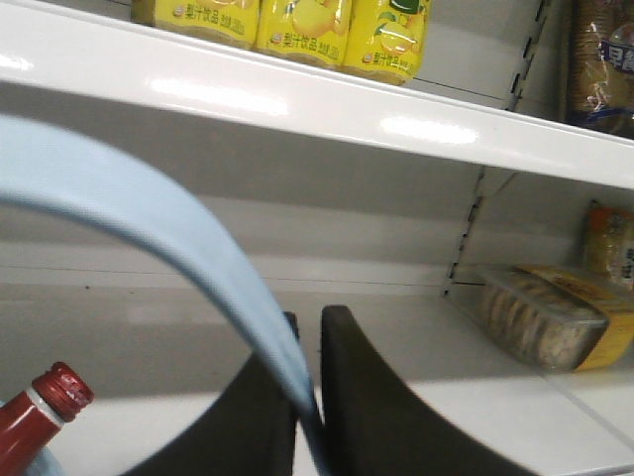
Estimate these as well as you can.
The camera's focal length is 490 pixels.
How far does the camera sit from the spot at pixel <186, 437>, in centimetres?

6.7cm, roughly.

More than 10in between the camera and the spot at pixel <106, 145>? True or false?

True.

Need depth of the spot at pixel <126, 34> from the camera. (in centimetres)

I'd say 20.9cm.

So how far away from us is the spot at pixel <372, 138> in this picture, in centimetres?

It's roughly 26.3cm from the lens.

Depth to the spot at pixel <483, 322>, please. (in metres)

Looks like 0.679m.

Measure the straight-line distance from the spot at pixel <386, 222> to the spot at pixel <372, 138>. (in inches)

It comes to 17.8in.

